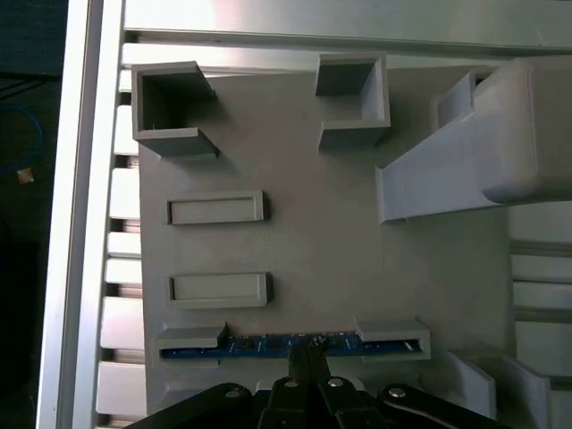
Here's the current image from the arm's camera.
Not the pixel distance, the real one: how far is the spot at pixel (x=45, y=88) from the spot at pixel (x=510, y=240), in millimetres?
1320
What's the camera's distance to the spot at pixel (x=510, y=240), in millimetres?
211
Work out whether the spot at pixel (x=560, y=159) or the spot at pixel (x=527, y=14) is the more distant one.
spot at pixel (x=527, y=14)
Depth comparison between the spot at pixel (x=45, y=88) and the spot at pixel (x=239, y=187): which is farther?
spot at pixel (x=45, y=88)
